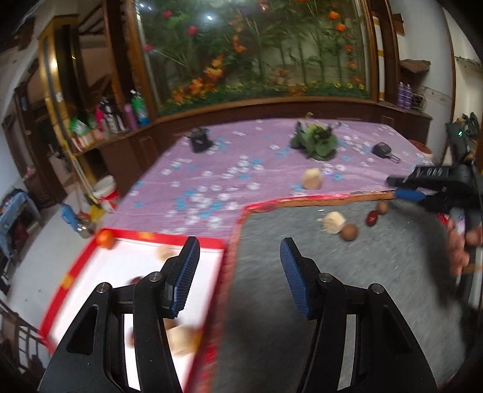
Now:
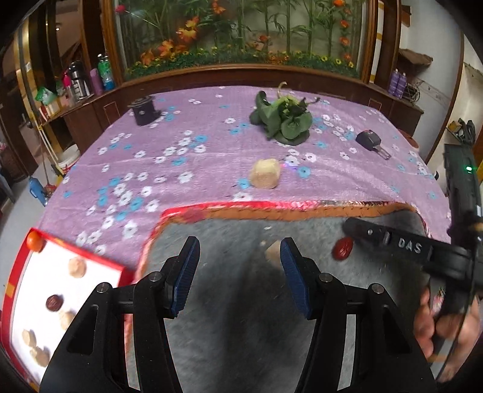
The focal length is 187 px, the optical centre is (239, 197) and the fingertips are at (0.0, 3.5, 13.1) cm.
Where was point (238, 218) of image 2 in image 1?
[300, 205]
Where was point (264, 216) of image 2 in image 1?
[317, 203]
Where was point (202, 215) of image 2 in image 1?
[275, 206]
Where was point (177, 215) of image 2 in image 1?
[256, 208]
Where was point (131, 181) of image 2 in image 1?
[207, 191]
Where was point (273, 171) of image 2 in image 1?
[317, 175]
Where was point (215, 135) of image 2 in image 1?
[267, 158]
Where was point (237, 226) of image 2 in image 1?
[301, 210]
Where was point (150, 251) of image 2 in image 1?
[241, 231]
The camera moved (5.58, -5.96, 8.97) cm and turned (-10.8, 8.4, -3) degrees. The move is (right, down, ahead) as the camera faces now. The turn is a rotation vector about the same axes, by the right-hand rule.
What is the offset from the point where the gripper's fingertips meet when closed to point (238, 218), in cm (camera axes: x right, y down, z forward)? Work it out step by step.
Same point in image 1: (300, 205)
Lens distortion: small
Corrected for the turn = (300, 205) rotated by (10.8, -8.4, 3) degrees = (272, 172)
Disparity in y = 172 - 218 = -46 px
Pixels from centre = 172 - 197 = -25 px
Depth = (focal length · move down - pixels from centre · move ahead) / disparity = (187 · (-5.96) - (-25) · 8.97) / (-46) = (-1114.52 - (-224.25)) / (-46) = -890.27 / (-46) = 19.4 cm
Right of the camera = (x - centre x) · depth / focal length = (238 - 239) · 19.4 / 187 = -0.1 cm
Down from the camera = (y - centre y) · depth / focal length = (218 - 197) · 19.4 / 187 = 2.2 cm
Offset = (right, down, depth) - fingertips = (-0.1, 2.2, 19.4) - (0.0, 3.5, 13.1) = (-0.1, -1.3, 6.3) cm
Between the fingers? no
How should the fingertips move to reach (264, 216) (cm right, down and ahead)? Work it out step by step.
Same point in image 1: (317, 203)
Lens distortion: small
Corrected for the turn = (317, 203) rotated by (10.8, -8.4, 3) degrees = (287, 171)
Disparity in y = 171 - 216 = -45 px
Pixels from centre = 171 - 197 = -26 px
Depth = (focal length · move down - pixels from centre · move ahead) / disparity = (187 · (-5.96) - (-26) · 8.97) / (-45) = (-1114.52 - (-233.22)) / (-45) = -881.3 / (-45) = 19.6 cm
Right of the camera = (x - centre x) · depth / focal length = (264 - 239) · 19.6 / 187 = 2.6 cm
Down from the camera = (y - centre y) · depth / focal length = (216 - 197) · 19.6 / 187 = 2.0 cm
Offset = (right, down, depth) - fingertips = (2.6, 2.0, 19.6) - (0.0, 3.5, 13.1) = (2.6, -1.5, 6.5) cm
Between the fingers? no
